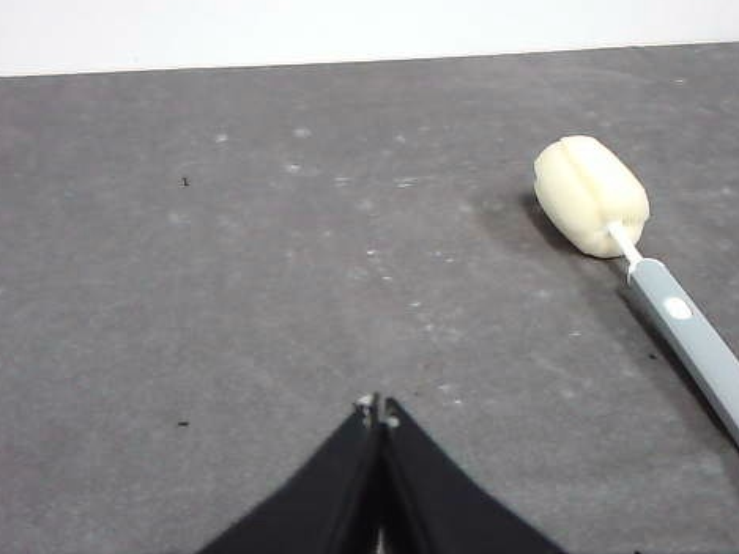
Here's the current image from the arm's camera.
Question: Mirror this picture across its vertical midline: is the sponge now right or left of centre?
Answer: Left.

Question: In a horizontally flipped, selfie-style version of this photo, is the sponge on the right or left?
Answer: Left.

